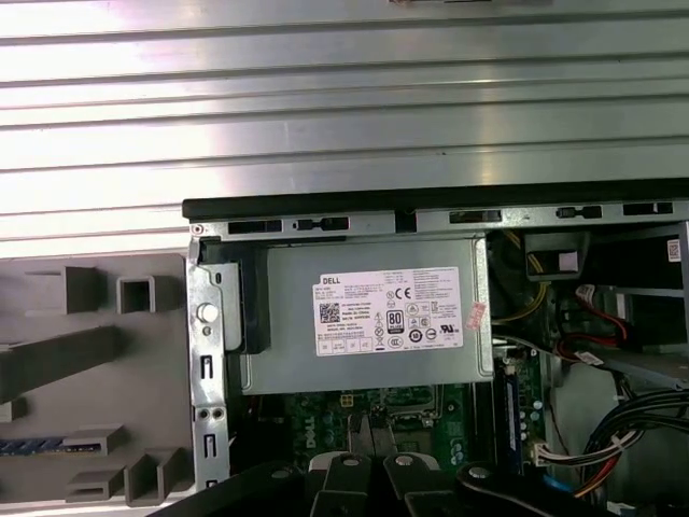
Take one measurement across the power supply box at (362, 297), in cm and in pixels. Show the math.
Real size ≈ 7.5 cm
Edges: (359, 243), (367, 386)
Size in pixels = sqrt((367 - 359)^2 + (386 - 243)^2) = 143 px
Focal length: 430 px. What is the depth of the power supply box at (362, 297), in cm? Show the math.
Distance = focal length * real size / size in pixels = 430 * 7.5 / 143 = 22.6 cm
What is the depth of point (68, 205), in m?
0.38
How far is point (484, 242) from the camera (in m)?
0.23
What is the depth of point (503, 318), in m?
0.38
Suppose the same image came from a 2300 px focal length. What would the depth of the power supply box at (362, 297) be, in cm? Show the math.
Distance = focal length * real size / size in pixels = 2300 * 7.5 / 143 = 120.6 cm
